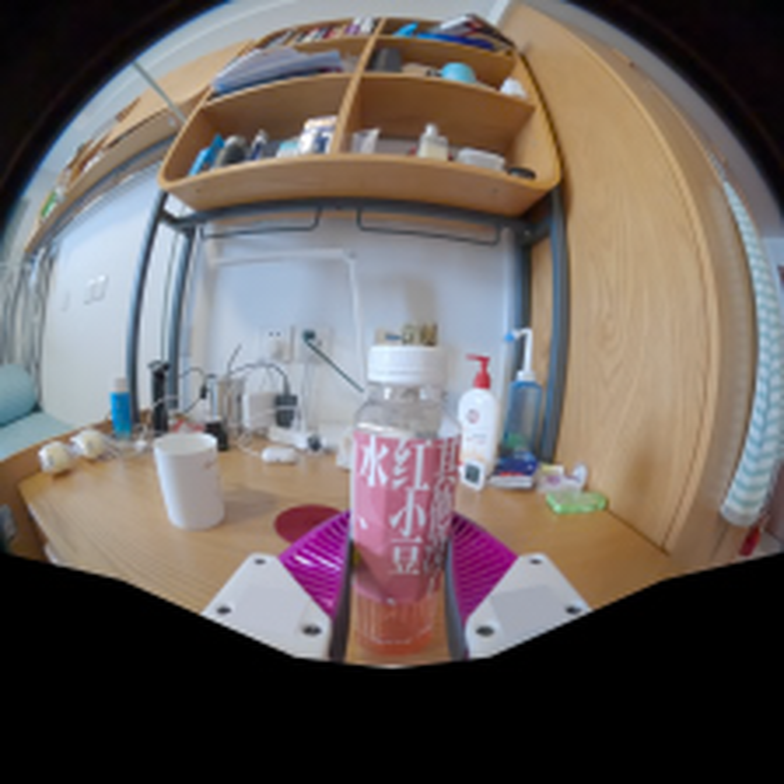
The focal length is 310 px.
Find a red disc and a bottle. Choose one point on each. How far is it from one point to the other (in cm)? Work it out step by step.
Red disc: at (292, 523), depth ≈ 29.6 cm
Bottle: at (404, 477), depth ≈ 10.5 cm
Gap in the image plane ≈ 15.9 cm
Depth gap = 29.6 − 10.5 = 19.1 cm
Straight-line distance = √(gap in the image plane² + depth gap²) = √(15.9² + 19.1²) = 24.9 cm
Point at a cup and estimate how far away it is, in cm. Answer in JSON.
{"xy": [187, 463], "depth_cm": 23.2}
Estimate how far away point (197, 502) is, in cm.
24.2
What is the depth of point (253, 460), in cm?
46.1
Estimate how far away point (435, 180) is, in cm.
44.3
